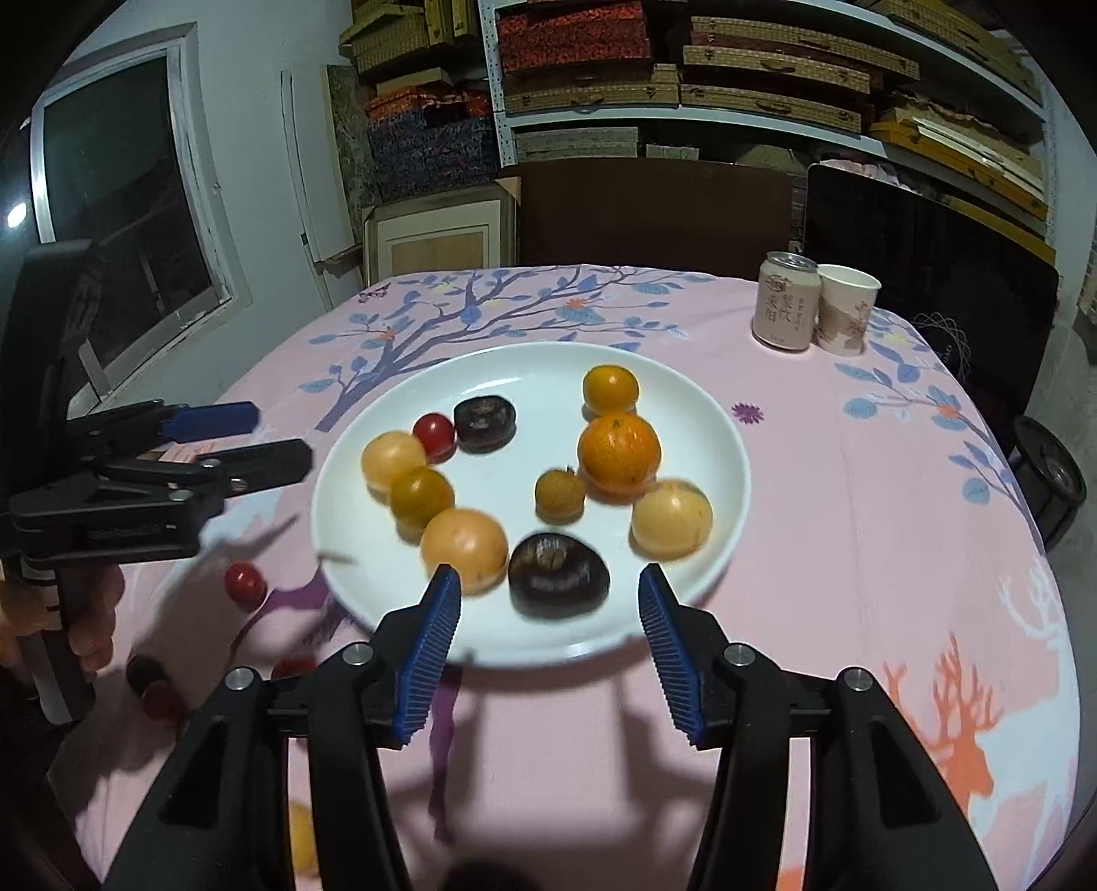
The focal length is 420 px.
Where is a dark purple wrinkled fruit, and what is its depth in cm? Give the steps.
Pixel: (557, 580)
Edge pixels: (508, 575), (609, 575)
Span in the image = 609 − 508 = 101 px
Physical span ≈ 4.6 cm
Depth = focal length × physical span / span in the image = 420 × 4.6 / 101 = 19.1 cm
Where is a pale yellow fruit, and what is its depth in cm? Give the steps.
Pixel: (672, 515)
Edge pixels: (631, 519), (712, 519)
Span in the image = 712 − 631 = 81 px
Physical span ≈ 4.0 cm
Depth = focal length × physical span / span in the image = 420 × 4.0 / 81 = 20.7 cm
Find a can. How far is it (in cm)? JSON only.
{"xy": [790, 283], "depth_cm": 32.0}
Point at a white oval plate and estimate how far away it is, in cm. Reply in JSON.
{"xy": [539, 378], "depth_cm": 32.7}
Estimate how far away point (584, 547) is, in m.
0.19
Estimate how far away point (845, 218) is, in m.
0.76
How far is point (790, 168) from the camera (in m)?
0.86
